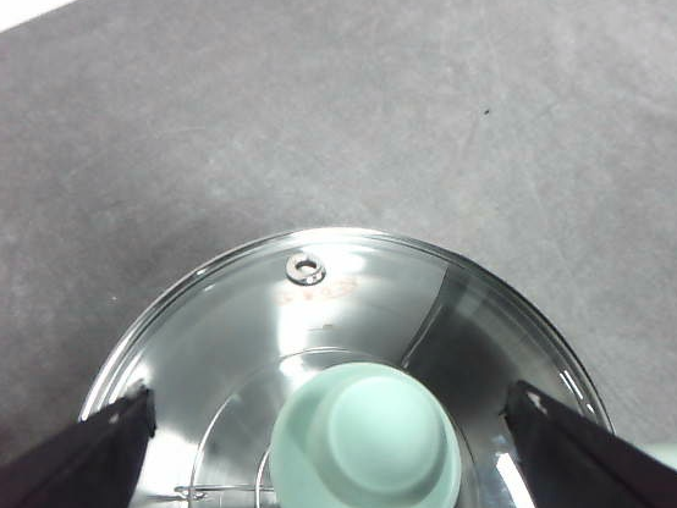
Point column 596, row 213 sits 40 cm from the camera.
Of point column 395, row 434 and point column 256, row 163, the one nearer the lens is point column 395, row 434.
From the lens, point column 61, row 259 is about 33 cm away.
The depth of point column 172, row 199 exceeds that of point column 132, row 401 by 25 cm.
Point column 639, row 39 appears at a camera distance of 50 cm.
